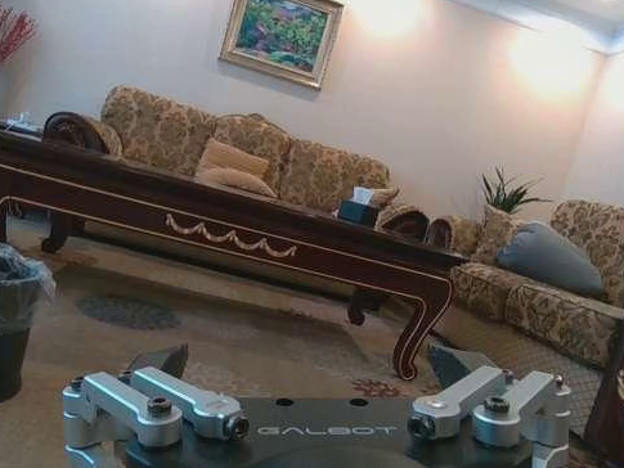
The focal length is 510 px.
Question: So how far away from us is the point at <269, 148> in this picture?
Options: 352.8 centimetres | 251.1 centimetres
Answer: 352.8 centimetres

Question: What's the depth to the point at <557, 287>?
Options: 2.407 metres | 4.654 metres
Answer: 2.407 metres

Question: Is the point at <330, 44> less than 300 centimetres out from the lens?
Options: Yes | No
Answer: No

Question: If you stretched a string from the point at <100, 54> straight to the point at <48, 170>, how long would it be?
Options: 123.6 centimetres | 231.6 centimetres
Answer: 231.6 centimetres

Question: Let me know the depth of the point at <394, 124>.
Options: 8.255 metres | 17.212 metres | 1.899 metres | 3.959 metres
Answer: 3.959 metres

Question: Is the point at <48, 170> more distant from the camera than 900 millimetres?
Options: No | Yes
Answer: Yes

